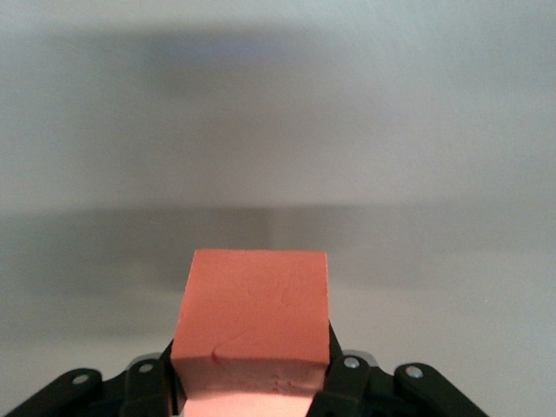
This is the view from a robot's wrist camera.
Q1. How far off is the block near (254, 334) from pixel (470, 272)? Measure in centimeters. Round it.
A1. 19 cm.

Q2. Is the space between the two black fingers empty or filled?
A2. Filled

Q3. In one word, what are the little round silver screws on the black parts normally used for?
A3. Fastening

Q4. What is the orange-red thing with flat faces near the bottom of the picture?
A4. A block

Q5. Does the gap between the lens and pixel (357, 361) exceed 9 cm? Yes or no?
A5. Yes.

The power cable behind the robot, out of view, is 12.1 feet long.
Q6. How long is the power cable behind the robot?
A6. The power cable is 12.1 feet long.

